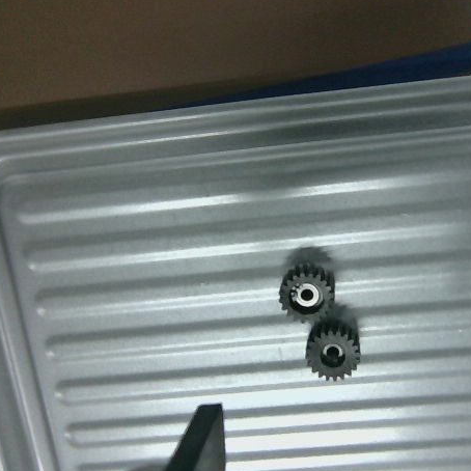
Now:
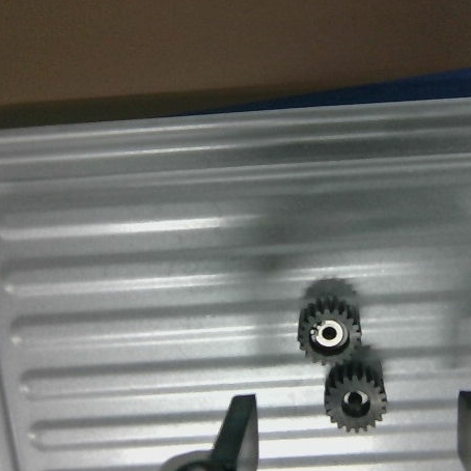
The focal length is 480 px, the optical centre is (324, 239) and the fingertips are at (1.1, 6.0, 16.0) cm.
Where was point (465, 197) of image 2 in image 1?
[422, 170]
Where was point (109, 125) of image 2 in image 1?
[108, 120]
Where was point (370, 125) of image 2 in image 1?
[336, 109]
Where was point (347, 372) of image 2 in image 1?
[324, 329]
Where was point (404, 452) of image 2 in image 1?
[380, 399]
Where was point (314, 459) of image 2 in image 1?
[302, 406]
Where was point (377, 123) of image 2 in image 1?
[341, 108]
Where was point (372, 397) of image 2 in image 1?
[347, 349]
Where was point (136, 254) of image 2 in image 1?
[137, 232]
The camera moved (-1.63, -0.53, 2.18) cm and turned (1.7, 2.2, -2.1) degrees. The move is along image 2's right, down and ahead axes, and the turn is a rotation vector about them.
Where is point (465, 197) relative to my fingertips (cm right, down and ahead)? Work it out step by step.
Match in image 1: (422, 170)
Lens distortion: small
With the camera's turn undone = (422, 170) rotated by (-1.7, -2.2, 2.1) degrees = (405, 188)
Parallax in x = 405 - 465 = -60 px
Pixels from centre = 405 - 324 = 81 px
Depth = (focal length × move right - pixels from centre × move ahead) / parallax = (480 × (-1.63) - 81 × 2.18) / (-60) = (-782.4 - 176.58) / (-60) = -958.98 / (-60) = 16.0 cm
Right of the camera = (x - centre x) × depth / focal length = (465 - 324) × 16.0 / 480 = 4.7 cm
Down from the camera = (y - centre y) × depth / focal length = (197 - 239) × 16.0 / 480 = -1.4 cm
Offset = (right, down, depth) - fingertips = (4.7, -1.4, 16.0) - (1.1, 6.0, 16.0) = (3.6, -7.4, 0.0) cm
Would closing now pinch that exact spot? no
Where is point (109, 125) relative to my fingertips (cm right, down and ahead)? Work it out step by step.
Match in image 1: (108, 120)
Lens distortion: small
With the camera's turn undone = (108, 120) rotated by (-1.7, -2.2, 2.1) degrees = (91, 125)
Parallax in x = 91 - 109 = -18 px
Pixels from centre = 91 - 324 = -233 px
Depth = (focal length × move right - pixels from centre × move ahead) / parallax = (480 × (-1.63) - (-233) × 2.18) / (-18) = (-782.4 - (-507.94)) / (-18) = -274.46 / (-18) = 15.2 cm
Right of the camera = (x - centre x) × depth / focal length = (109 - 324) × 15.2 / 480 = -6.8 cm
Down from the camera = (y - centre y) × depth / focal length = (125 - 239) × 15.2 / 480 = -3.6 cm
Offset = (right, down, depth) - fingertips = (-6.8, -3.6, 15.2) - (1.1, 6.0, 16.0) = (-7.9, -9.6, -0.8) cm
Would closing now pinch that exact spot? no
